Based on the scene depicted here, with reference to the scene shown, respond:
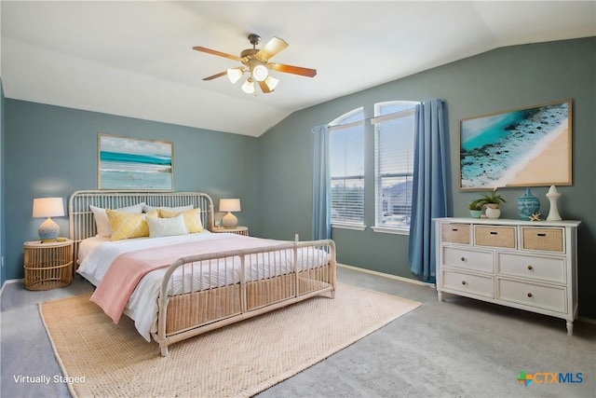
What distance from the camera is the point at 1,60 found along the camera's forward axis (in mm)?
3375

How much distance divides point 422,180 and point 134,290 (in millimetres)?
3406

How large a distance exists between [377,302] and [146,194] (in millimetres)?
4023

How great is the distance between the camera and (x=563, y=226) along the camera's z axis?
255 cm

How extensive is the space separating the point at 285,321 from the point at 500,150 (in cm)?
292

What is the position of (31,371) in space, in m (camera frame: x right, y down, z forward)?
(-1.79, 1.15, 2.03)

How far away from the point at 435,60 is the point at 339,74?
118 cm

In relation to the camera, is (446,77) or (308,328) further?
(446,77)

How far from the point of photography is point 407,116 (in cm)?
418

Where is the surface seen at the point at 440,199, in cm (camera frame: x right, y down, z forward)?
(177, 1, 376)

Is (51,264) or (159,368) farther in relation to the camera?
(51,264)

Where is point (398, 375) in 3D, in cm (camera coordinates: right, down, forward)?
(66, 117, 201)

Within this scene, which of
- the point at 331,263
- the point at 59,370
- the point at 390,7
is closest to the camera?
the point at 59,370

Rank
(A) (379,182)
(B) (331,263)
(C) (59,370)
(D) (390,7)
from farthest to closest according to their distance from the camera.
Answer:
(A) (379,182), (B) (331,263), (D) (390,7), (C) (59,370)

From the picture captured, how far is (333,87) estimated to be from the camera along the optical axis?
458 cm

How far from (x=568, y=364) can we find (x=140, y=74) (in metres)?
5.29

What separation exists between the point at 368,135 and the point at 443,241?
202cm

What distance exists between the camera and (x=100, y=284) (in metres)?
3.02

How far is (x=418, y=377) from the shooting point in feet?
6.49

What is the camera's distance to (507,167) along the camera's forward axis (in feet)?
10.7

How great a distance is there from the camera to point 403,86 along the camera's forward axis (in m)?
4.21

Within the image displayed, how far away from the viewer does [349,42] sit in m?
3.23

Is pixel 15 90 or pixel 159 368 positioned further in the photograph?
pixel 15 90
